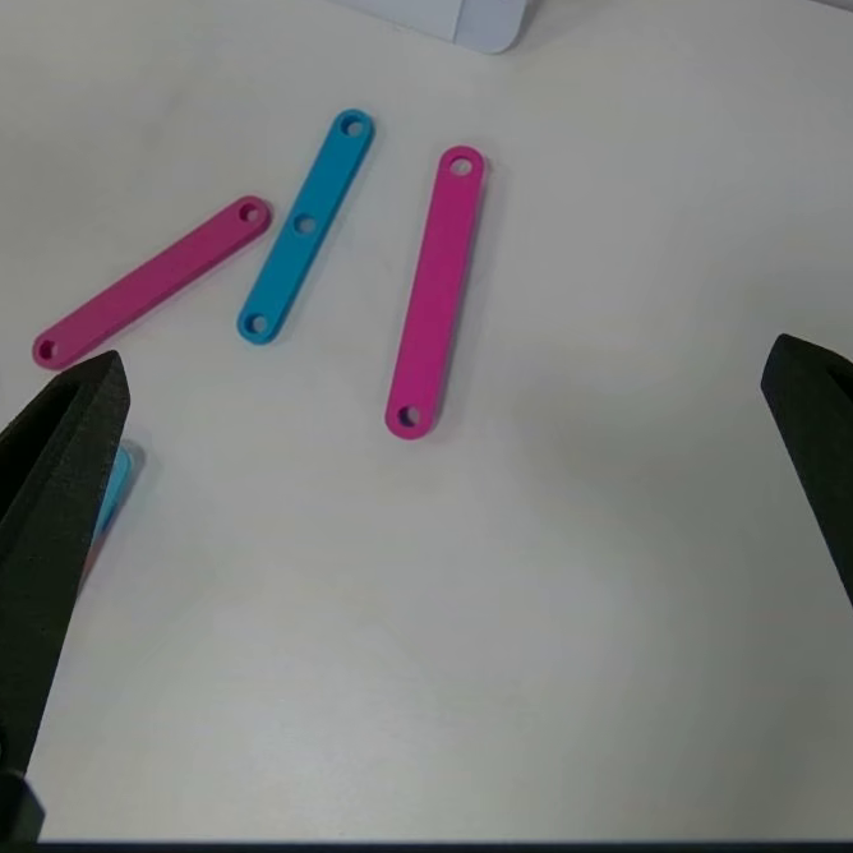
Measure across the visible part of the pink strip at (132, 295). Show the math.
Physical size ≈ 13.2 cm
Edge pixels: (35, 362), (268, 204)
Apparent size = sqrt((268 - 35)^2 + (362 - 204)^2) = 282 px
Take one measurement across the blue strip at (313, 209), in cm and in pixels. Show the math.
Physical size ≈ 11.9 cm
Edge pixels: (250, 340), (361, 111)
Apparent size = sqrt((361 - 250)^2 + (340 - 111)^2) = 254 px
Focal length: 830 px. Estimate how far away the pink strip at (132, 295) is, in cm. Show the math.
Depth = focal length * physical size / apparent size = 830 * 13.2 / 282 = 38.9 cm
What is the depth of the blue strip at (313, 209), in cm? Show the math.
Depth = focal length * physical size / apparent size = 830 * 11.9 / 254 = 38.9 cm
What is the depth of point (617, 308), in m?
0.356
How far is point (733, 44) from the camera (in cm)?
37.2
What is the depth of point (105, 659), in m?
0.358
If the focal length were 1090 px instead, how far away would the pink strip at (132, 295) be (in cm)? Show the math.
Depth = focal length * physical size / apparent size = 1090 * 13.2 / 282 = 51.0 cm
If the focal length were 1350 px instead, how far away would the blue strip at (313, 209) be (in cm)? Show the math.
Depth = focal length * physical size / apparent size = 1350 * 11.9 / 254 = 63.2 cm
